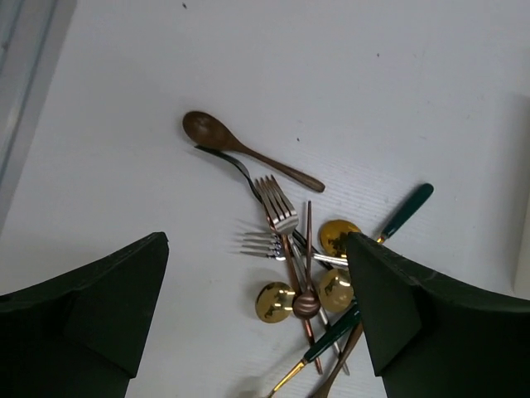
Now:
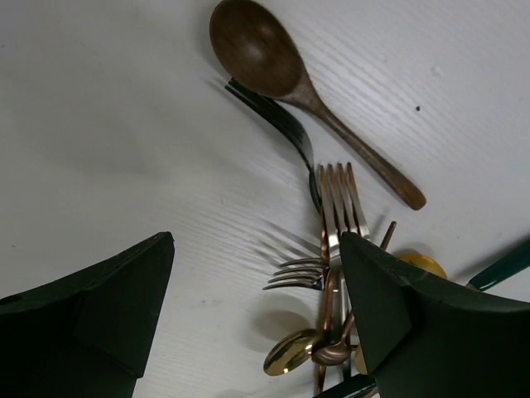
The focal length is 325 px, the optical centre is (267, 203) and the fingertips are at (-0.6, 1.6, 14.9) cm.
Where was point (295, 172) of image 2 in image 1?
[242, 186]
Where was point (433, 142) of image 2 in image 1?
[314, 154]
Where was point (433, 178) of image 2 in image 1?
[323, 172]
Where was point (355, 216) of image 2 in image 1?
[285, 205]
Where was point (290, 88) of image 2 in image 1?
[225, 141]
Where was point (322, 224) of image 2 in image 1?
[265, 210]
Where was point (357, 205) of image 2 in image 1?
[284, 198]
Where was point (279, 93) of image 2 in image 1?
[220, 146]
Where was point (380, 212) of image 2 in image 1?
[300, 199]
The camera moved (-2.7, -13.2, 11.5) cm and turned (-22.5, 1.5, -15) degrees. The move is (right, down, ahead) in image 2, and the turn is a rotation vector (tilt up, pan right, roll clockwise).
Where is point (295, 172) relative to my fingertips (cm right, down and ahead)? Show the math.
Match in image 1: (242, 186)
Lens distortion: small
With the camera's turn undone = (242, 186) rotated by (22.5, -1.5, 15) degrees = (254, 41)
Shift in y = 41 - 172 = -131 px
Pixels from centre = 41 - 203 = -162 px
Depth = (focal length * move down - pixels from centre * move ahead) / shift = (325 * (-13.2) - (-162) * 11.5) / (-131) = (-4290 - (-1863)) / (-131) = -2427 / (-131) = 18.5 cm
Right of the camera = (x - centre x) * depth / focal length = (295 - 267) * 18.5 / 325 = 1.6 cm
Down from the camera = (y - centre y) * depth / focal length = (172 - 203) * 18.5 / 325 = -1.8 cm
Offset = (right, down, depth) - fingertips = (1.6, -1.8, 18.5) - (-0.6, 1.6, 14.9) = (2.2, -3.4, 3.6) cm
Between the fingers? no
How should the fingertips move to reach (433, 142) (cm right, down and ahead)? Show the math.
Match in image 1: (314, 154)
Lens distortion: small
With the camera's turn undone = (314, 154) rotated by (22.5, -1.5, 15) degrees = (342, 25)
Shift in y = 25 - 142 = -117 px
Pixels from centre = 25 - 203 = -178 px
Depth = (focal length * move down - pixels from centre * move ahead) / shift = (325 * (-13.2) - (-178) * 11.5) / (-117) = (-4290 - (-2047)) / (-117) = -2243 / (-117) = 19.2 cm
Right of the camera = (x - centre x) * depth / focal length = (433 - 267) * 19.2 / 325 = 9.8 cm
Down from the camera = (y - centre y) * depth / focal length = (142 - 203) * 19.2 / 325 = -3.6 cm
Offset = (right, down, depth) - fingertips = (9.8, -3.6, 19.2) - (-0.6, 1.6, 14.9) = (10.4, -5.2, 4.3) cm
Between the fingers? no
